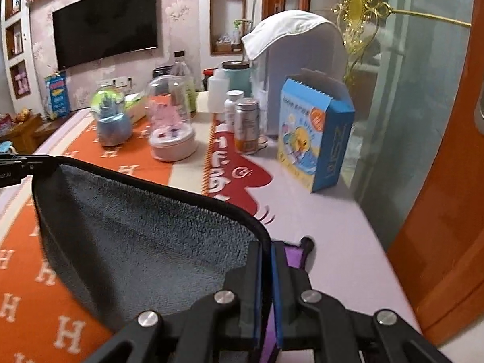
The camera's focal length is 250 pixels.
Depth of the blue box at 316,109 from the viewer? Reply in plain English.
Seen from the camera, the blue box at 316,109 lies at a depth of 36.2 centimeters.
